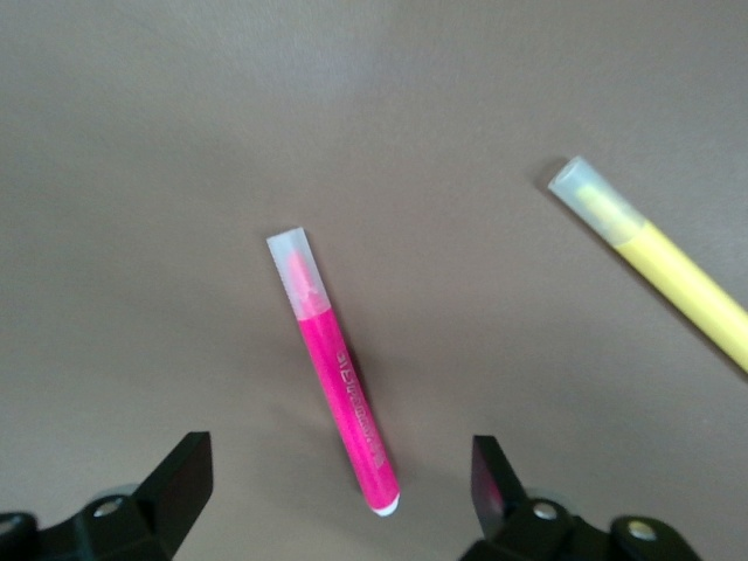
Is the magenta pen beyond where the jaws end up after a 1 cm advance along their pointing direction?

Yes.

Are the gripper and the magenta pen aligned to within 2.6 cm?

Yes.

